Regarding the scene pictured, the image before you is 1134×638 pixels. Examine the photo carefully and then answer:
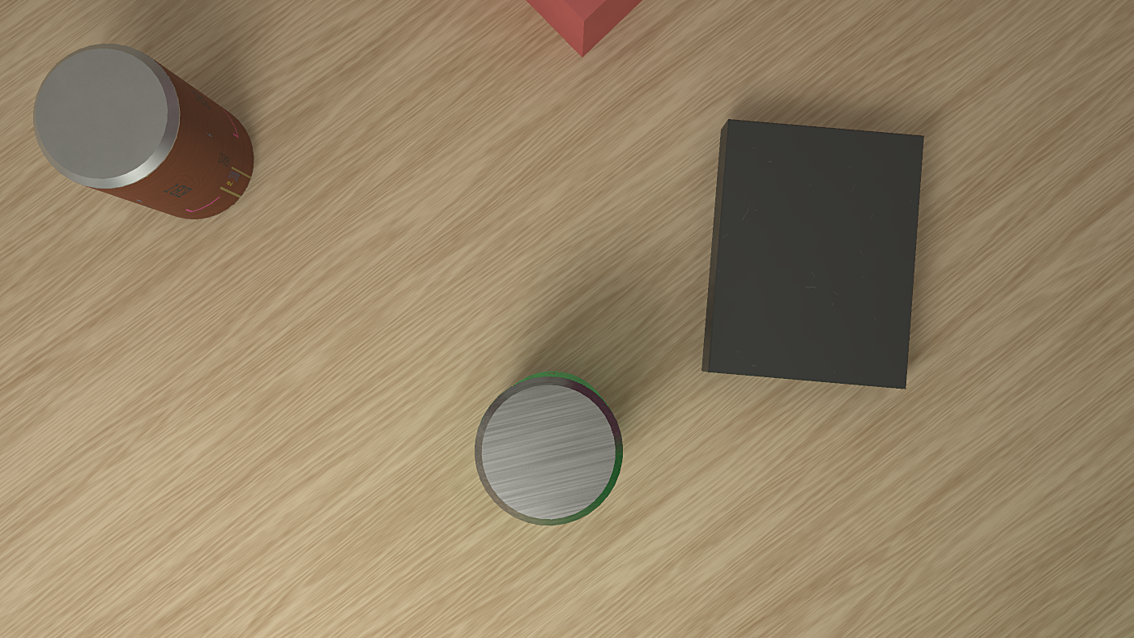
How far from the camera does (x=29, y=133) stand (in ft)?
1.749

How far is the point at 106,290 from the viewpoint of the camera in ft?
1.737

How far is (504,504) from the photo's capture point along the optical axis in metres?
0.416

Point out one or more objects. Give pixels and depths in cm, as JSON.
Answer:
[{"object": "box", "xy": [813, 253], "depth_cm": 50.3}]

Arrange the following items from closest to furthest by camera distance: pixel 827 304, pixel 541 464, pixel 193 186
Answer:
pixel 541 464 < pixel 193 186 < pixel 827 304

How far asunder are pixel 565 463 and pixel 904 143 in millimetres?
283

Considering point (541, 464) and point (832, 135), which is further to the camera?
point (832, 135)

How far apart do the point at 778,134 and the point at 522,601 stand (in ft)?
1.067

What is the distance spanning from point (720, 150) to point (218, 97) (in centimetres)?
31.8

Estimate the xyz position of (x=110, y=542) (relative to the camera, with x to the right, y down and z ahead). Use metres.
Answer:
(-0.283, 0.139, 0.524)

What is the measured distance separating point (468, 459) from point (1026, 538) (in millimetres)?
349

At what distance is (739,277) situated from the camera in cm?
50.3

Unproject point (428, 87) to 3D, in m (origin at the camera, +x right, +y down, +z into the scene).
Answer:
(-0.088, -0.147, 0.534)

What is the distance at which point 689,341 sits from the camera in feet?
1.731

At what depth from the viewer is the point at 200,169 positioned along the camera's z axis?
46.3 cm

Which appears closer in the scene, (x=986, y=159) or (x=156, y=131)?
(x=156, y=131)

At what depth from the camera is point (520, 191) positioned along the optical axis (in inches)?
20.91

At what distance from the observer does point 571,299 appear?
1.734ft
